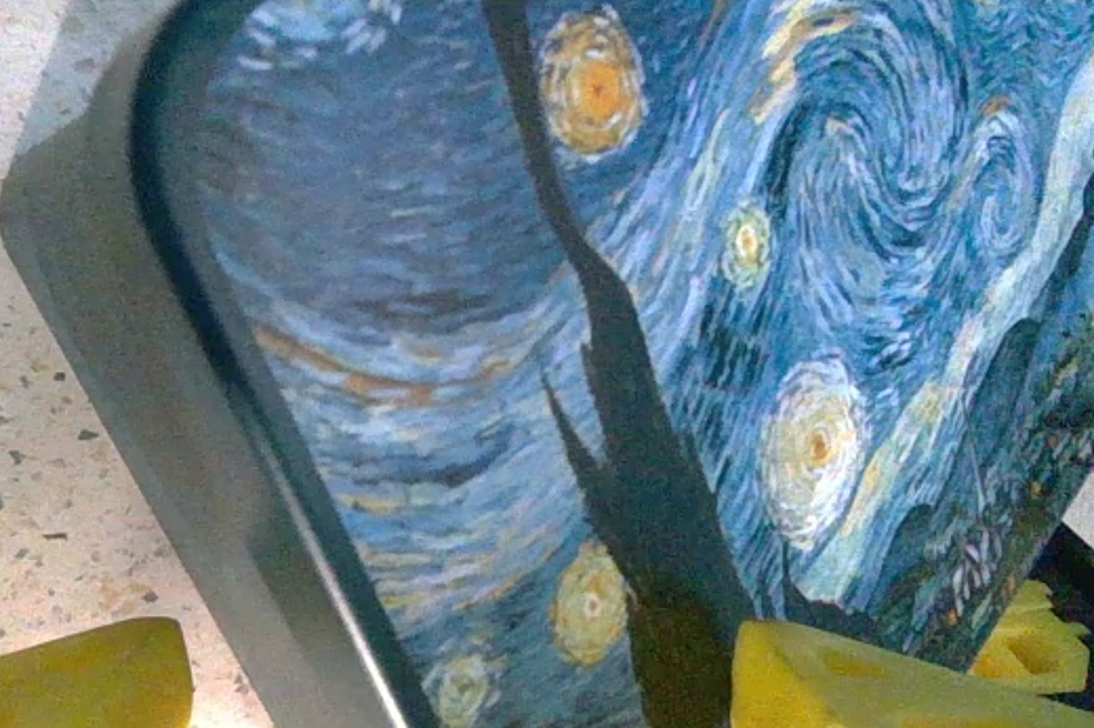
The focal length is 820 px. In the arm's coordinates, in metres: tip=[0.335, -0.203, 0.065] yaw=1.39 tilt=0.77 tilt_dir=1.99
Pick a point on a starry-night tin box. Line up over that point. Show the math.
Starry-night tin box: at (573, 274)
Going straight down, the gripper lands at: (454, 663)
Offset right in the picture ≈ -0.004 m
Offset up in the picture ≈ 0.043 m
Picture right, in the arm's axes = (cos(yaw), sin(yaw)) = (cos(1.39), sin(1.39)) = (0.180, 0.984)
Picture up, in the arm's axes = (-sin(yaw), cos(yaw)) = (-0.984, 0.180)
Move = offset right · picture right + offset up · picture up = -0.004 · (0.180, 0.984) + 0.043 · (-0.984, 0.180) = (-0.043, 0.004) m
Target = tip + move = (0.335, -0.203) + (-0.043, 0.004) = (0.292, -0.199) m
Length of the move = √((-0.043)² + 0.004²) = 0.043 m
Lined up already (within 0.02 m)? 0.043 ≥ 0.02, so no
